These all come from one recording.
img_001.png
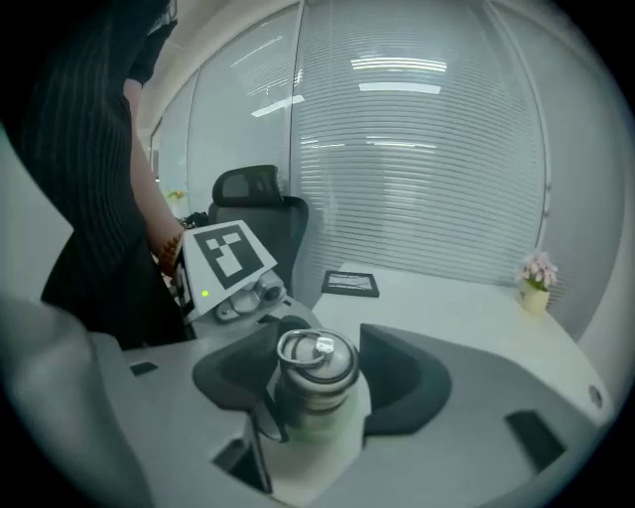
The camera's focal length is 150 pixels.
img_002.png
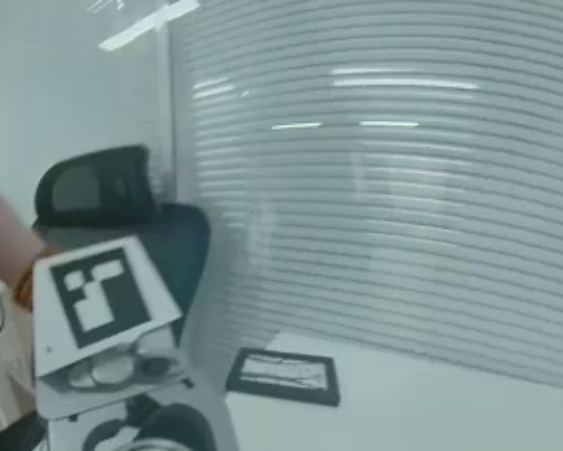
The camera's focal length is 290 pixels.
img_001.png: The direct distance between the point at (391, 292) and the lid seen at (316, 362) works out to 37.7 centimetres.
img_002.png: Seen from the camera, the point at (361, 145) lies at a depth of 53.8 centimetres.
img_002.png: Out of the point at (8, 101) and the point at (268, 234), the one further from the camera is the point at (8, 101).
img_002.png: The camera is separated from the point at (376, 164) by 53.3 centimetres.
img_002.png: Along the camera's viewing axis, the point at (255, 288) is 59.9 centimetres out.
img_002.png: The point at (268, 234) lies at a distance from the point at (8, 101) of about 111.5 centimetres.
